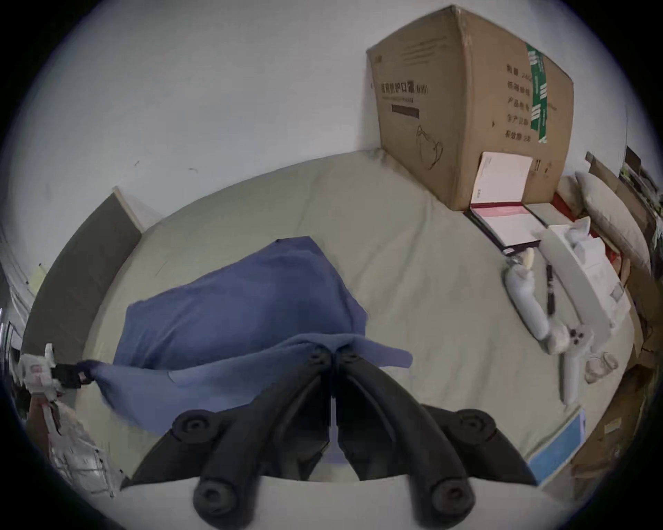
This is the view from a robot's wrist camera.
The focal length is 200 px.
more distant: pixel (x=268, y=133) or pixel (x=477, y=136)	Pixel (x=268, y=133).
pixel (x=465, y=314) camera depth	10 in.
closer to camera (pixel (x=192, y=123) vs pixel (x=175, y=264))	Pixel (x=175, y=264).
3D distance between pixel (x=280, y=399) and pixel (x=465, y=314)	11 in.
depth of pixel (x=230, y=109)	24 in.
3D distance between pixel (x=192, y=123) and pixel (x=477, y=136)	42 in.
